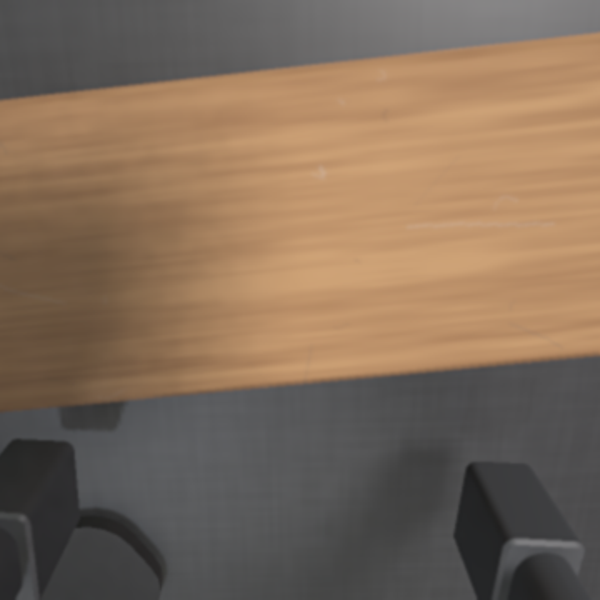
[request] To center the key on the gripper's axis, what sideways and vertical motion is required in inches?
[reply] left: 1.3 inches, down: 1.0 inches
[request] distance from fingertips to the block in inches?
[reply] approximately 2.1 inches
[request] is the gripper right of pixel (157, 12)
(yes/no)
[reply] yes
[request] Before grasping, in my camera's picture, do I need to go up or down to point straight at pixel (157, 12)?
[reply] up
